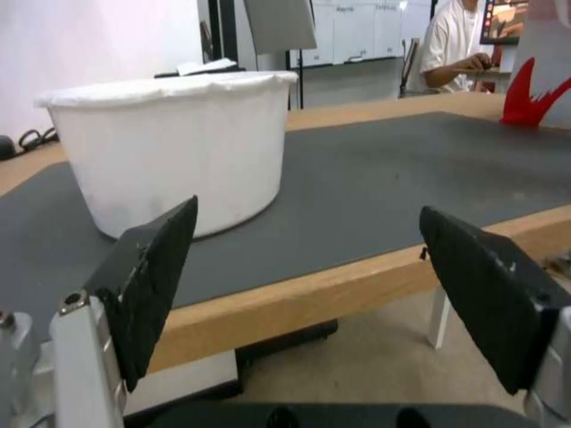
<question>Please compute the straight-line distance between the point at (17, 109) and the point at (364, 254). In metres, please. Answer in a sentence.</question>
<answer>My estimate is 0.871 m.</answer>
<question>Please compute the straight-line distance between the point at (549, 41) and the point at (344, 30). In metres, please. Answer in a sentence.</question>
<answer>My estimate is 2.854 m.</answer>
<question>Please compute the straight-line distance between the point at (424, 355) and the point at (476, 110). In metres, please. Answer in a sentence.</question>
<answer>My estimate is 0.796 m.</answer>
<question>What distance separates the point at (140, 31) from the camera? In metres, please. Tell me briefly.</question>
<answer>0.715 m from the camera.</answer>
